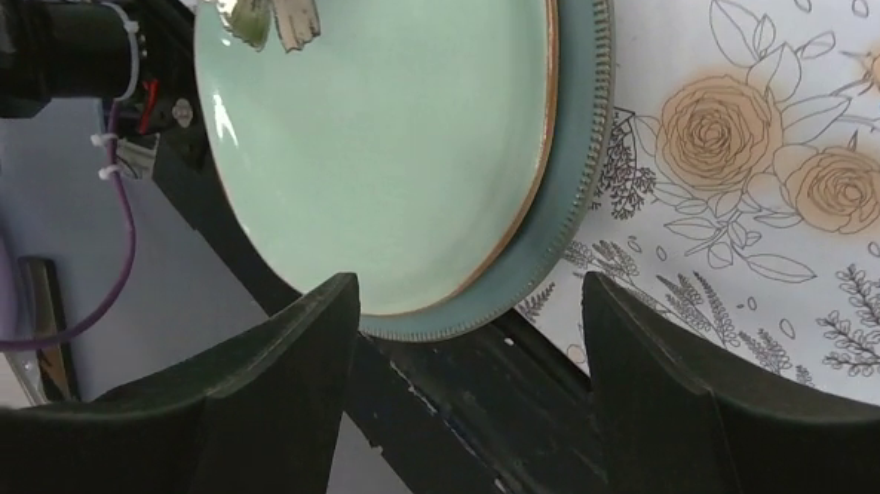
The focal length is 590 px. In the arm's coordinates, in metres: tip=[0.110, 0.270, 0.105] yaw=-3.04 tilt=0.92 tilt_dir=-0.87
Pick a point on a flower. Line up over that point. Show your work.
Flower: pixel (720, 125)
Spot straight below the gripper: (567, 251)
Gap right in the picture ≈ 0.036 m
Gap up in the picture ≈ 0.041 m
Picture right, in the arm's axes = (cos(yaw), sin(yaw)) = (cos(-3.04), sin(-3.04)) = (-0.995, -0.101)
Picture up, in the arm's axes = (-sin(yaw), cos(yaw)) = (0.101, -0.995)
Move = gap right · picture right + gap up · picture up = 0.036 · (-0.995, -0.101) + 0.041 · (0.101, -0.995) = (-0.032, -0.044) m
Target = tip + move = (0.110, 0.270) + (-0.032, -0.044) = (0.078, 0.226) m
Distance to move = √((-0.032)² + (-0.044)²) = 0.054 m
Lined up before moving (within 0.02 m)? 0.054 ≥ 0.02, so no
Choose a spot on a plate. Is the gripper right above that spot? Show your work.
Plate: pixel (377, 36)
Spot straight below the gripper: (567, 251)
Gap right in the picture ≈ -0.087 m
Gap up in the picture ≈ 0.075 m
Picture right, in the arm's axes = (cos(yaw), sin(yaw)) = (cos(-3.04), sin(-3.04)) = (-0.995, -0.101)
Picture up, in the arm's axes = (-sin(yaw), cos(yaw)) = (0.101, -0.995)
Move = gap right · picture right + gap up · picture up = -0.087 · (-0.995, -0.101) + 0.075 · (0.101, -0.995) = (0.094, -0.066) m
Target = tip + move = (0.110, 0.270) + (0.094, -0.066) = (0.204, 0.204) m
Distance to move = √(0.094² + (-0.066)²) = 0.115 m
Lined up (within 0.02 m)? 0.115 ≥ 0.02, so no
